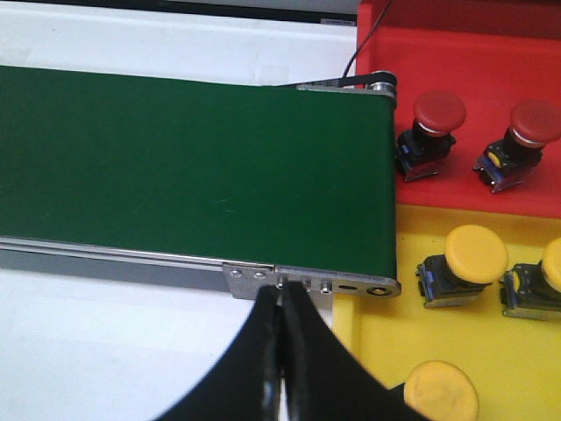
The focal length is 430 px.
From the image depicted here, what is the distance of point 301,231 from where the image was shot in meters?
0.287

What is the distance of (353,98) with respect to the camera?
0.342m

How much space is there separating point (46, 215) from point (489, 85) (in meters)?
0.418

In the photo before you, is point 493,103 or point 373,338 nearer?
point 373,338

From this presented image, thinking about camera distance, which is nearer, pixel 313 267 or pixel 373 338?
pixel 313 267

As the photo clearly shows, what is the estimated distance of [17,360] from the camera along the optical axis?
0.318 m

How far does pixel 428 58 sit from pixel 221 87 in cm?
24.1

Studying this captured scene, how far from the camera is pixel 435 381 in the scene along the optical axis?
232 mm

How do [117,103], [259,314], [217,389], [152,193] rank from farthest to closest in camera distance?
[117,103] > [152,193] > [259,314] > [217,389]

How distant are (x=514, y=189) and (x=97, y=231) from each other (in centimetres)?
33.7

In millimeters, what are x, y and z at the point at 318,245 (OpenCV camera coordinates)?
(27, 29, 282)

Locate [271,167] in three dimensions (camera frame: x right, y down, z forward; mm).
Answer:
(-5, -24, 313)

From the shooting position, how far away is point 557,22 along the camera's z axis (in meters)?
0.455

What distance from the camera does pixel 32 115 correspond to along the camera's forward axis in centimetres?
33.8

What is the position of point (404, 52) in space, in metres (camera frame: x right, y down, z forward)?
(0.136, -0.159, 0.465)

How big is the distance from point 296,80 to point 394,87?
4.97 inches

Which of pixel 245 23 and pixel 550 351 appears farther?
pixel 245 23

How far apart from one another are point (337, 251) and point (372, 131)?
103mm

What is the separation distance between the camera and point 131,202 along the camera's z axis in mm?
300

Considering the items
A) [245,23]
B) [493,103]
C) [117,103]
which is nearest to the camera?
[117,103]

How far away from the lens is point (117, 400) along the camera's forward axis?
30.3 centimetres

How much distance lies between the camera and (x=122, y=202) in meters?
0.300

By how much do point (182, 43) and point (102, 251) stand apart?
28.2 centimetres
